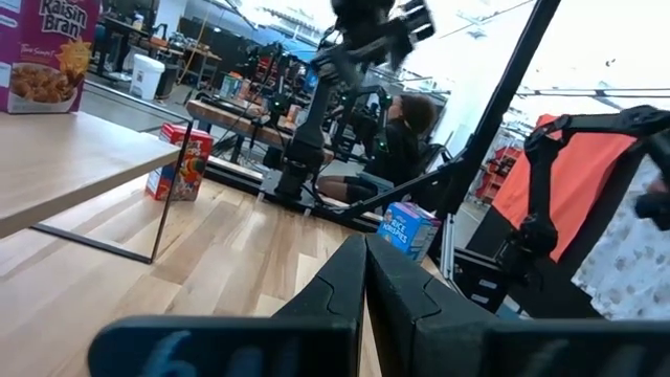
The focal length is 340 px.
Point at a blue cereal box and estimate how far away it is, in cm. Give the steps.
Position in the image: (408, 226)
Edges: (385, 214), (430, 242)
Apparent span = sqrt((430 - 385)^2 + (242 - 214)^2) = 53 px
Real span ≈ 9.5 cm
Depth = focal length * real span / apparent span = 340 * 9.5 / 53 = 60.9 cm
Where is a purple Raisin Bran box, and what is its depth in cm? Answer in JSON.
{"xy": [47, 26], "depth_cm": 27.7}
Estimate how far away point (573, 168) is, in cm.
287.5
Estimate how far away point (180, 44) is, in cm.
449.0
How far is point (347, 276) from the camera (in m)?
0.074
